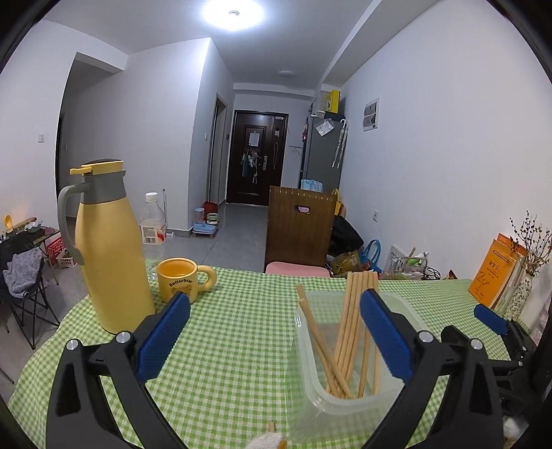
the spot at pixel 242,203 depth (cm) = 477.7
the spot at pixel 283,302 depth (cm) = 50.2
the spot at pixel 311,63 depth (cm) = 242.5
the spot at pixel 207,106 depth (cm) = 250.0
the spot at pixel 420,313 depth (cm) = 46.4
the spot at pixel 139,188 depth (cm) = 236.8
